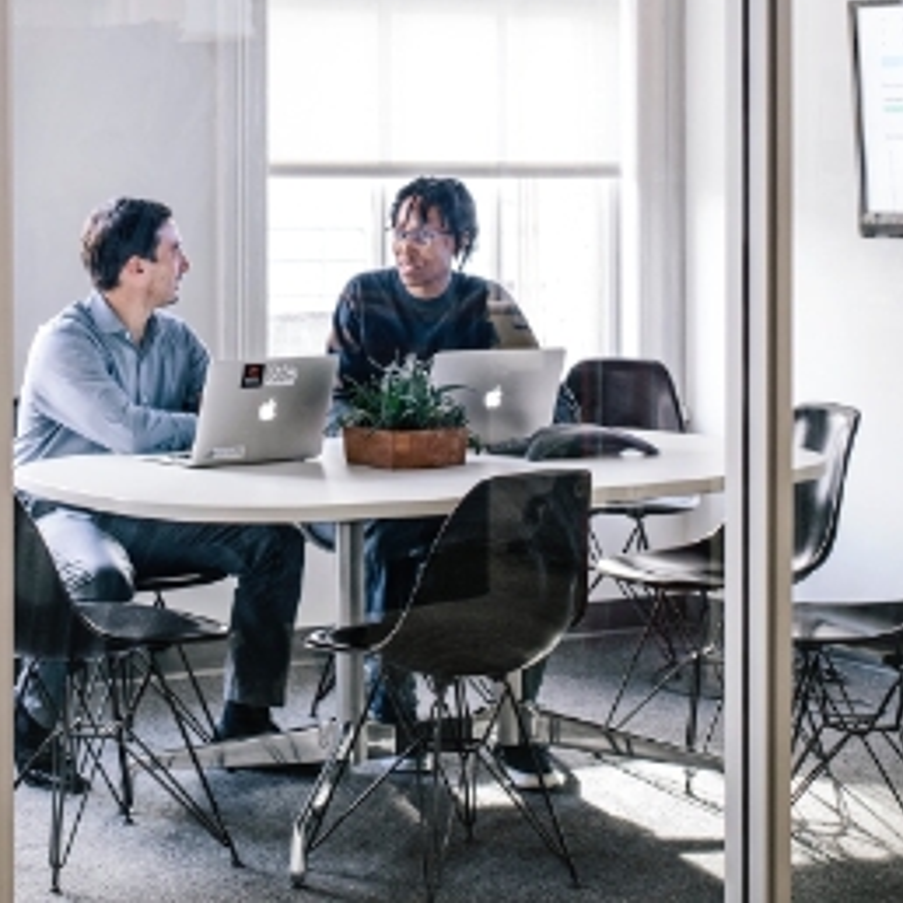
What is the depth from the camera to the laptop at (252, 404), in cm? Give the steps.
Opposite edges: (198, 410), (330, 410)
Physical size across the view: about 19.1 cm
Apparent size = 330 - 198 = 132 px
Focal length: about 2080 px
Distance from the camera = focal length * physical size / apparent size = 2080 * 19.1 / 132 = 301.0 cm
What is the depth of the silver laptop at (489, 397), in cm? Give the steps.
Opposite edges: (431, 380), (561, 380)
Physical size across the view: about 20.3 cm
Apparent size = 561 - 431 = 130 px
Distance from the camera = focal length * physical size / apparent size = 2080 * 20.3 / 130 = 324.8 cm
